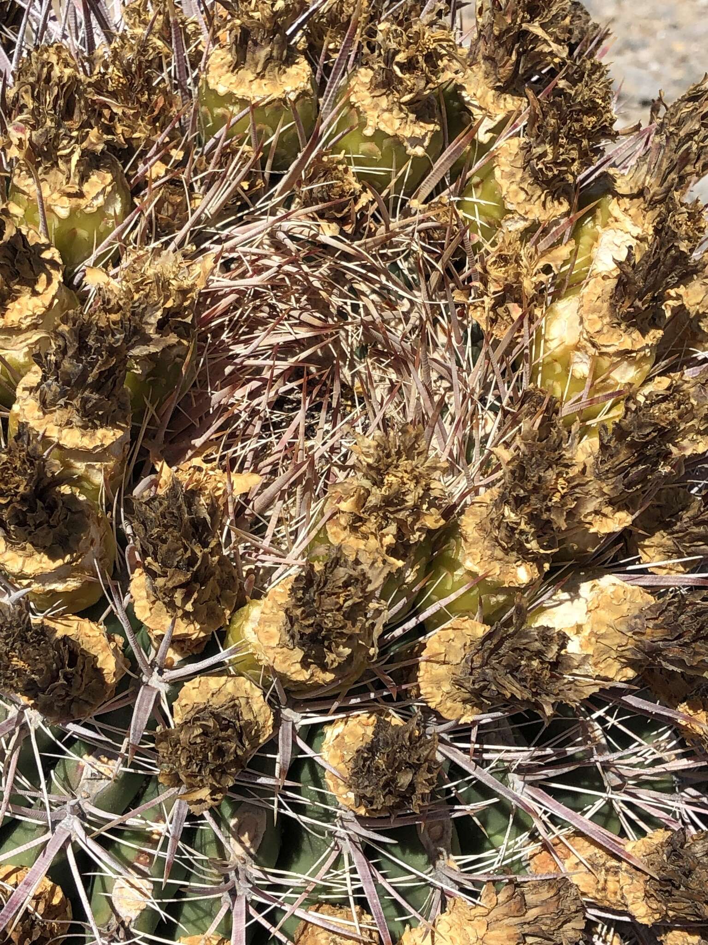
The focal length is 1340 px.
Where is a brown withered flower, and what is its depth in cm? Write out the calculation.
Pixel: (79, 397)
Edges: (75, 310), (91, 486)
Apparent span = sqrt((91 - 75)^2 + (486 - 310)^2) = 177 px
Physical span ≈ 4.5 cm
Depth = focal length * physical span / apparent span = 1340 * 4.5 / 177 = 34.1 cm
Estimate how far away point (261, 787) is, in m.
0.354
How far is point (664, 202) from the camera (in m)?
0.392
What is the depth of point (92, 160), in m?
0.370
